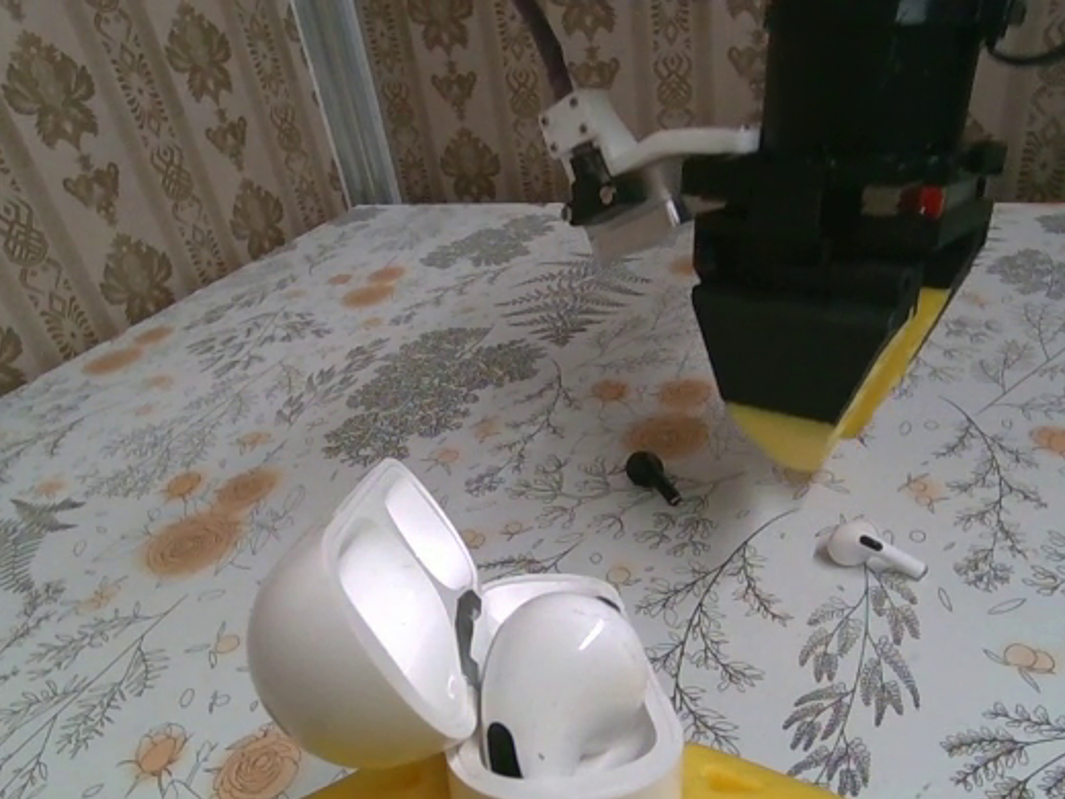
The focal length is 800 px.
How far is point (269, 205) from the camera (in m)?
0.734
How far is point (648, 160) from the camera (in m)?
0.258
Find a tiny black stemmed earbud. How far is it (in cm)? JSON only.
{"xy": [648, 472], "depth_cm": 33.8}
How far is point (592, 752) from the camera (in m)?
0.069
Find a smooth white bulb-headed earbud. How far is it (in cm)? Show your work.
Position in the image: (566, 677)
Edge pixels: (482, 685), (646, 685)
Span in the image = 646 - 482 = 164 px
Actual span ≈ 1.5 cm
Depth = focal length * actual span / span in the image = 800 * 1.5 / 164 = 7.3 cm
